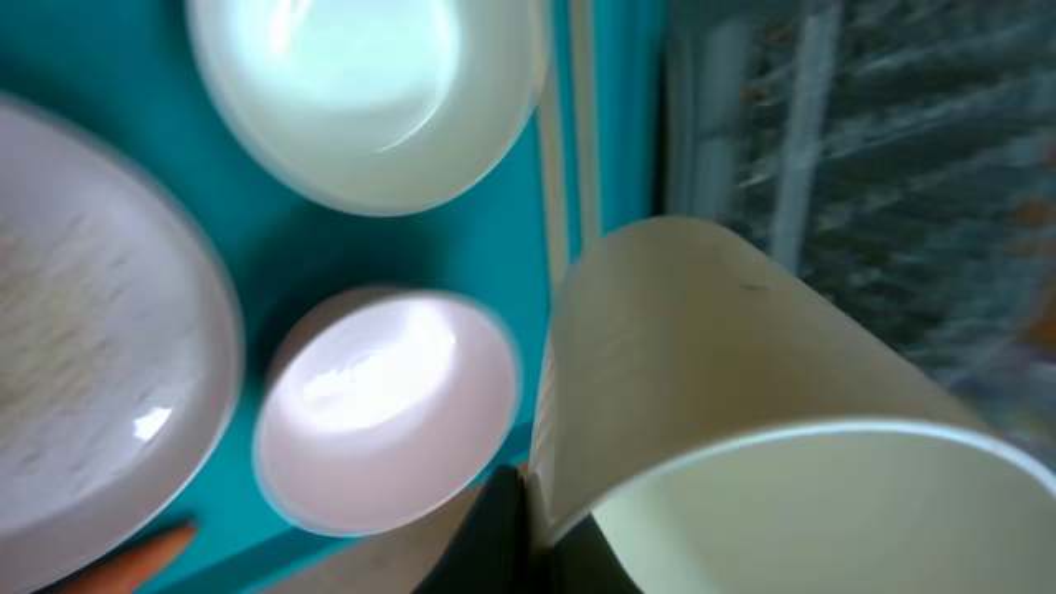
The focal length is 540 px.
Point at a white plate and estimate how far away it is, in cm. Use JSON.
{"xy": [375, 93], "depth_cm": 22.3}
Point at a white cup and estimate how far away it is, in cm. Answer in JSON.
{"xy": [776, 464], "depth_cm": 12.1}
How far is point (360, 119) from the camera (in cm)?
22.2
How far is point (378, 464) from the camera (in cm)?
27.1
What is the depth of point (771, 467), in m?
0.12
